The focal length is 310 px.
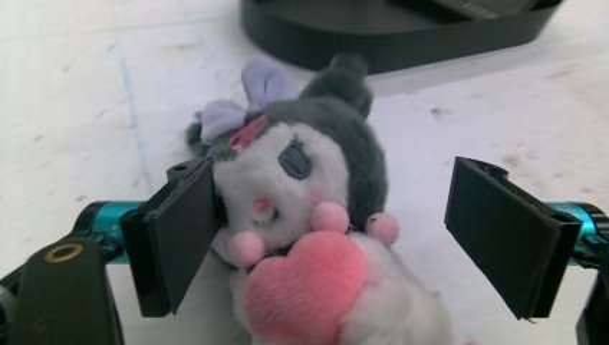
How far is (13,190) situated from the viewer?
13.7 cm

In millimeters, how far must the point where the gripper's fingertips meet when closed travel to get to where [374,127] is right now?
84

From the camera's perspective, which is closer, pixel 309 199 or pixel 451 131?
pixel 309 199

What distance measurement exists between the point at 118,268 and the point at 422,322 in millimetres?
97

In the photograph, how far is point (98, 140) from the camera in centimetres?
16.0

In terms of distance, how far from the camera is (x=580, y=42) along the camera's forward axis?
0.28 meters

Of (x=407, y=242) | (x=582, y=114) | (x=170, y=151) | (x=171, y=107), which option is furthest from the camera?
(x=582, y=114)

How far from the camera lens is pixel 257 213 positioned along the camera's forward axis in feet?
0.26

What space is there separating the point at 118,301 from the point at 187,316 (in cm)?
2.4

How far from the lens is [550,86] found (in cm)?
22.8

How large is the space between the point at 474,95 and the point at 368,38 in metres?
0.09

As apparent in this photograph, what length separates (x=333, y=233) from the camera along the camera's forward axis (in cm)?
7.2

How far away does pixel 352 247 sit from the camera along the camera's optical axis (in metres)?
0.07

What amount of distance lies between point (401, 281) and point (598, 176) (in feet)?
0.59

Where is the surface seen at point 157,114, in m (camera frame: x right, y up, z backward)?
(-0.083, 0.033, -0.175)

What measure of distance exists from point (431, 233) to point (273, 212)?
0.09 m

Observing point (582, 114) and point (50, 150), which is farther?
point (582, 114)

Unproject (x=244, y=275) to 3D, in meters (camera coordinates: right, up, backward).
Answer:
(-0.015, -0.026, -0.079)

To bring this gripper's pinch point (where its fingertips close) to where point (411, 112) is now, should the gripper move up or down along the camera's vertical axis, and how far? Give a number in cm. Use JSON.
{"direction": "up", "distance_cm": 4.5}

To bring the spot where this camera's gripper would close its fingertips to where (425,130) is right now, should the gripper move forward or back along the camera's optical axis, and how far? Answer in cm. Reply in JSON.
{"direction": "forward", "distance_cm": 7.3}

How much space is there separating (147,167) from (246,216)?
9.4cm

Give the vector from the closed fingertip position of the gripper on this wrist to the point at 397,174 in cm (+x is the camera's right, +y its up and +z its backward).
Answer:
(3.8, 0.6, -4.9)

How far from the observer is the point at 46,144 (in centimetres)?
15.5

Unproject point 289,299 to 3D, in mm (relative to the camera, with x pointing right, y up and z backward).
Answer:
(-3, -25, -61)

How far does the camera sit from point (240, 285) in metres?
0.08

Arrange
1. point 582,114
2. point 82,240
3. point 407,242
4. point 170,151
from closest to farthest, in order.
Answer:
point 82,240, point 407,242, point 170,151, point 582,114
